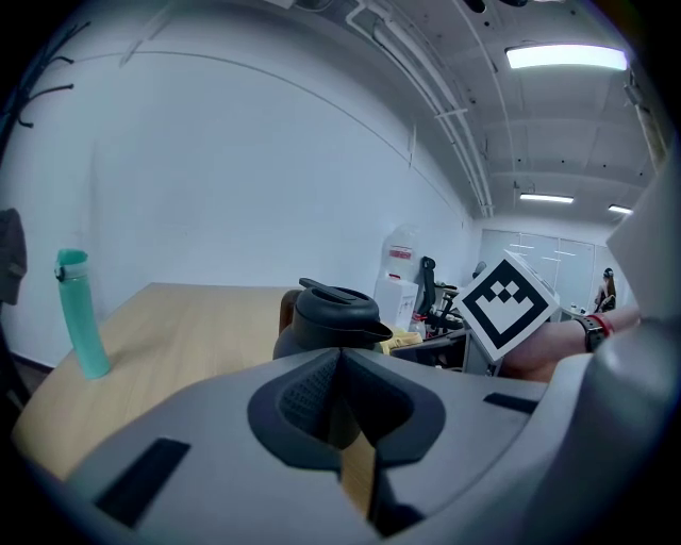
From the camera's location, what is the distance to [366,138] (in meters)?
1.211

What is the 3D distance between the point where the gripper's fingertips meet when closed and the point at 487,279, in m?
0.129

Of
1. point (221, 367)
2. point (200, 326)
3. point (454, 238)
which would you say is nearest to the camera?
point (221, 367)

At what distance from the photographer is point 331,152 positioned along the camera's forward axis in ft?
3.438

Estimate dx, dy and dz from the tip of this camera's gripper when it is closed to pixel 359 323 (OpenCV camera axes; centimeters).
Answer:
(0.9, -0.5, 3.1)

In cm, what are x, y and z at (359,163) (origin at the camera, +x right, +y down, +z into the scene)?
(15.3, -89.1, 120.9)

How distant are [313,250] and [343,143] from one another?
89.4cm

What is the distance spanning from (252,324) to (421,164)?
2.485m

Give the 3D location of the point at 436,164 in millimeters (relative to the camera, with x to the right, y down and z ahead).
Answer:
(1518, -1664, 2070)

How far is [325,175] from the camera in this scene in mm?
1052

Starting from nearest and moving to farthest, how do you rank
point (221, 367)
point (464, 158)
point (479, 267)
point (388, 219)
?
point (221, 367) < point (388, 219) < point (464, 158) < point (479, 267)

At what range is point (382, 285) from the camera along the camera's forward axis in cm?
149.7

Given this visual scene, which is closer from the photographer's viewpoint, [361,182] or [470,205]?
[361,182]

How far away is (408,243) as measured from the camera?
140.3 centimetres

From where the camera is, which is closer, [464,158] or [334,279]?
[334,279]

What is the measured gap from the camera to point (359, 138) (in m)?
1.166

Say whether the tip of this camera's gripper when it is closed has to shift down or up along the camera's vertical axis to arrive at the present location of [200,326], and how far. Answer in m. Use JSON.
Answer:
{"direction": "down", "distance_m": 0.120}

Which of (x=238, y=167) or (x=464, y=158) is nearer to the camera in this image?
(x=238, y=167)

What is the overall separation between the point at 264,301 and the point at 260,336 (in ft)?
0.992

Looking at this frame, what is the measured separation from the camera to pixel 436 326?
186.9 cm

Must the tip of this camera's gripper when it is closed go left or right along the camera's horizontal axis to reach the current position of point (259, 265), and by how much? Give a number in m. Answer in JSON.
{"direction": "left", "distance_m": 0.495}

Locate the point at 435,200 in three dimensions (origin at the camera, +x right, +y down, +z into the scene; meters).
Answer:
(1.445, -1.049, 2.146)

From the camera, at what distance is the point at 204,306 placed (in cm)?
51.3

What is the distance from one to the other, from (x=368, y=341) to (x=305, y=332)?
2.26 inches

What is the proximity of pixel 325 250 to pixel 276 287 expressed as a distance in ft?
1.417

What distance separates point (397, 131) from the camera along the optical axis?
1.443 meters

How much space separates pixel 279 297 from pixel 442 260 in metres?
2.768
